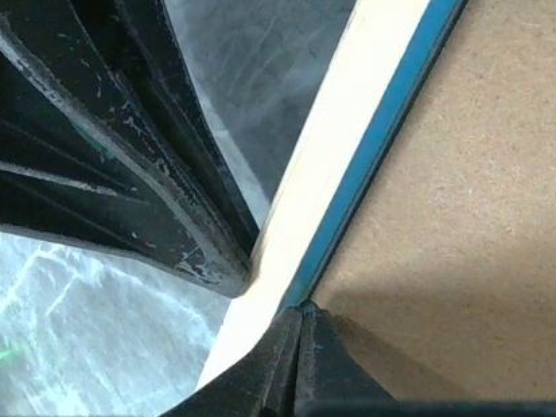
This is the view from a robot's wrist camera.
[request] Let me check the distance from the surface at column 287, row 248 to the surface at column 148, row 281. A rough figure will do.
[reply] Approximately 4 in.
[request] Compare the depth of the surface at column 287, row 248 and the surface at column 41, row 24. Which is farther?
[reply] The surface at column 287, row 248.
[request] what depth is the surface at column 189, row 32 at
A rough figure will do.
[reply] Approximately 7 in.
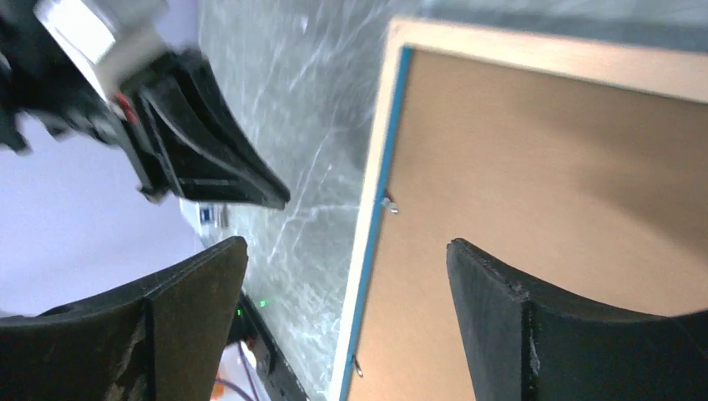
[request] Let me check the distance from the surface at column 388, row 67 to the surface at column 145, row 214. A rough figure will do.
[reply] Approximately 26 in.
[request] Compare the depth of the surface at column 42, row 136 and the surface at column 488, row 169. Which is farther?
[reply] The surface at column 42, row 136.
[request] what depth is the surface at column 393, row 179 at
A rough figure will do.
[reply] Approximately 11 in.
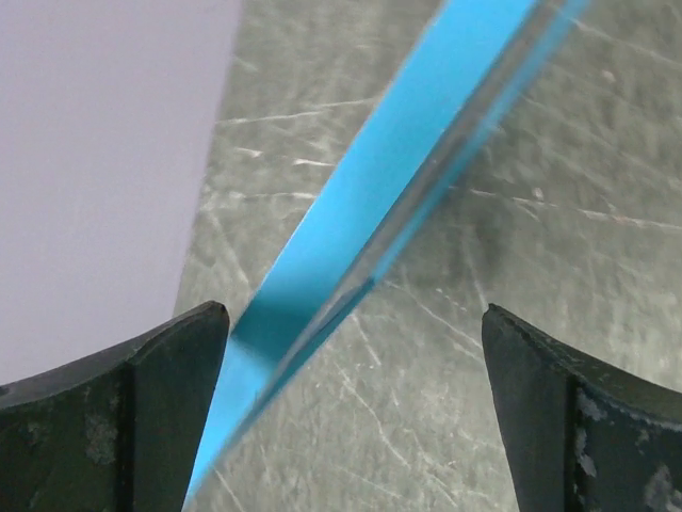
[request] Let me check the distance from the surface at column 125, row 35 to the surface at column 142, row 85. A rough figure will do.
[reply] Approximately 2 in.
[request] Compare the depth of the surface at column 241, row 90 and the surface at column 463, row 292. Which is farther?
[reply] The surface at column 241, row 90.
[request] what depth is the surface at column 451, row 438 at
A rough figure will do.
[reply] Approximately 17 in.
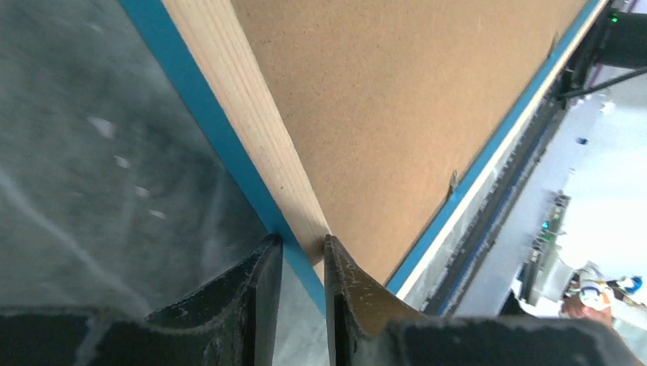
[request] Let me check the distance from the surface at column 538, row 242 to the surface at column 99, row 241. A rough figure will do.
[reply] Approximately 37 in.
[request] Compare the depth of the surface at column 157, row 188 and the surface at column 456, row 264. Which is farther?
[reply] The surface at column 456, row 264.
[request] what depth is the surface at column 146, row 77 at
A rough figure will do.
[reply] Approximately 4 in.
